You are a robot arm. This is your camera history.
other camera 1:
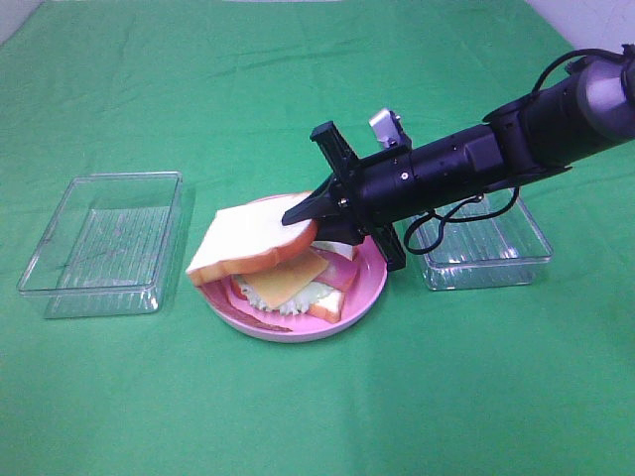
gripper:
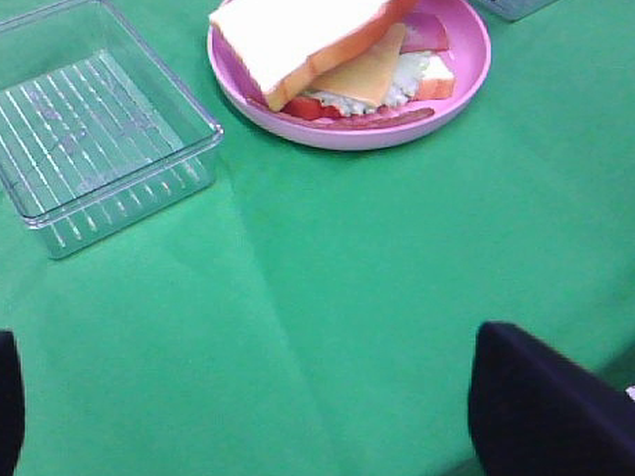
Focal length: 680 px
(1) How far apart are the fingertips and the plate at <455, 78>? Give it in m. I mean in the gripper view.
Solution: Something like 0.428 m.
